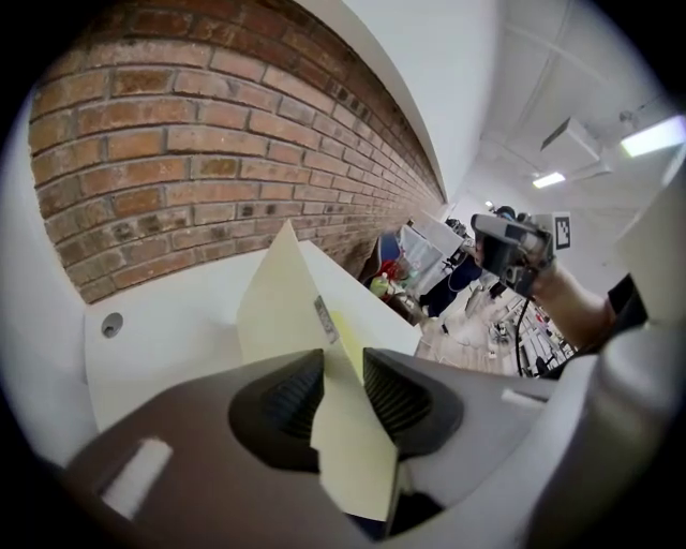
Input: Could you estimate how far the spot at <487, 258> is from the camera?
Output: Roughly 22.9cm.
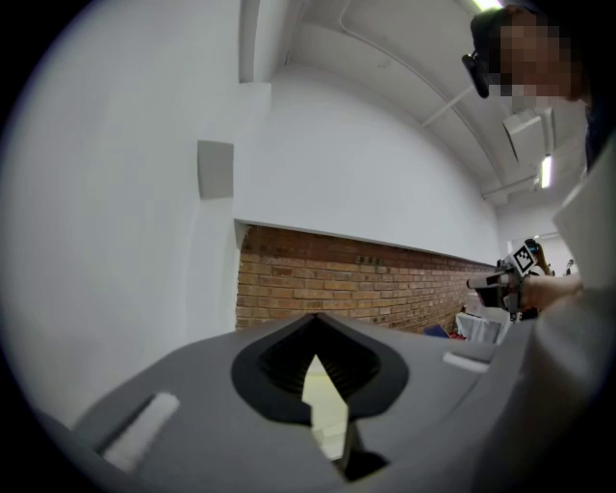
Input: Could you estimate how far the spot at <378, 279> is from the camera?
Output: Roughly 92.1cm.
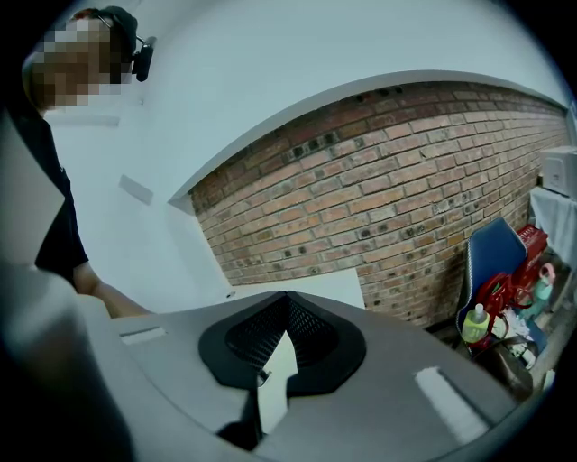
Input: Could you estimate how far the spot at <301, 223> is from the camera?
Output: Roughly 59.2cm.
